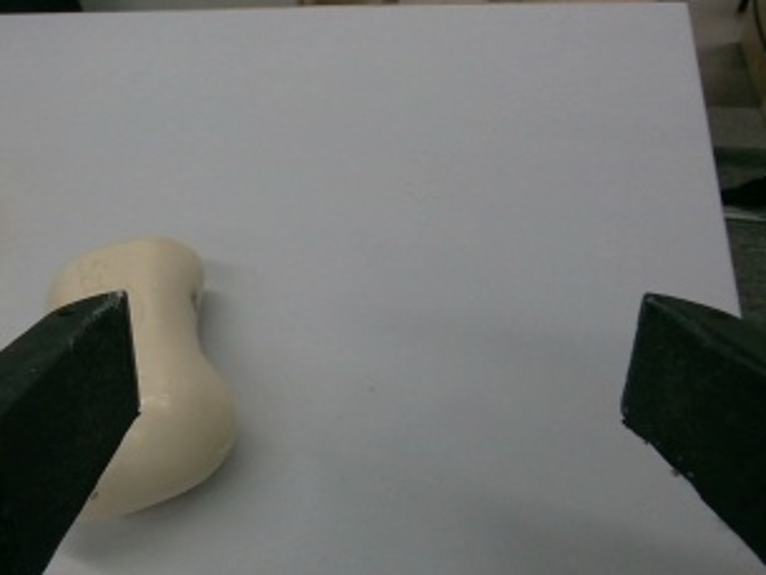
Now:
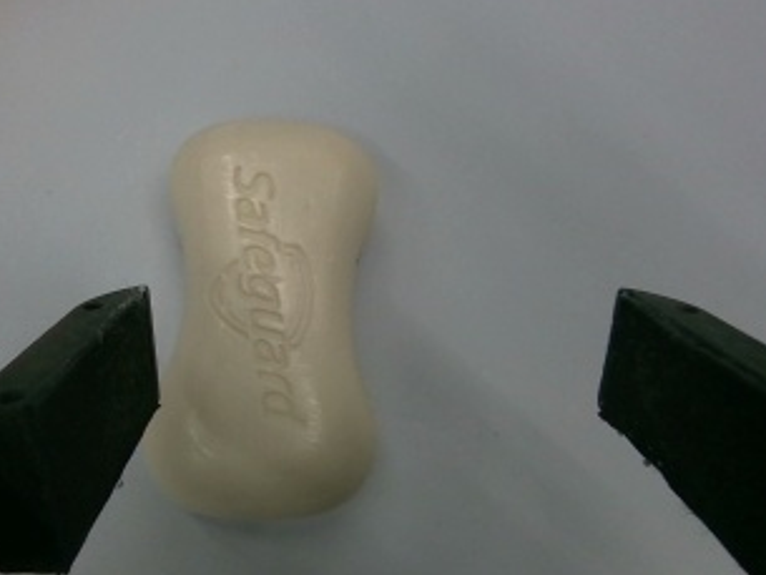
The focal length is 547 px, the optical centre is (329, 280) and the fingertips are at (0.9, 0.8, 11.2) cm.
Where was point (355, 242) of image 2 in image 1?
[179, 282]
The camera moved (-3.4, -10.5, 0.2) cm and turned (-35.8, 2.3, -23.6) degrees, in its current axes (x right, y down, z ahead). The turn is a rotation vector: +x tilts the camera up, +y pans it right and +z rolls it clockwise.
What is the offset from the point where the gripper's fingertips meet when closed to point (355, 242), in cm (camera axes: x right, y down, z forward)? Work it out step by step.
Same point in image 1: (179, 282)
Lens distortion: small
Corrected for the turn = (179, 282) rotated by (35.8, -2.3, 23.6) degrees = (211, -197)
Parallax in y = -197 - 242 = -439 px
Pixels from centre = -197 - 280 = -477 px
Depth = (focal length * move down - pixels from centre * move ahead) / parallax = (547 * (-10.5) - (-477) * 0.2) / (-439) = (-5743.5 - (-95.4)) / (-439) = -5648.1 / (-439) = 12.9 cm
Right of the camera = (x - centre x) * depth / focal length = (355 - 329) * 12.9 / 547 = 0.6 cm
Down from the camera = (y - centre y) * depth / focal length = (242 - 280) * 12.9 / 547 = -0.9 cm
From the fingertips = (right, down, depth) - fingertips = (0.6, -0.9, 12.9) - (0.9, 0.8, 11.2) = (-0.3, -1.7, 1.7) cm
If I closed now, would that point be between the fingertips? no
